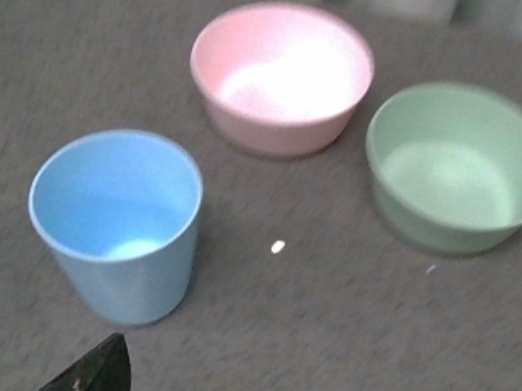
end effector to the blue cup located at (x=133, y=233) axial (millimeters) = 254
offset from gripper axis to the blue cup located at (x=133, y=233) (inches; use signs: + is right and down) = -5, 5
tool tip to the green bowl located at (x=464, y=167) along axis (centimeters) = 36
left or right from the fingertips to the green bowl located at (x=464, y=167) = right
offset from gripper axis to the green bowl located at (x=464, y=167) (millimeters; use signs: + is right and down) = 92, 148
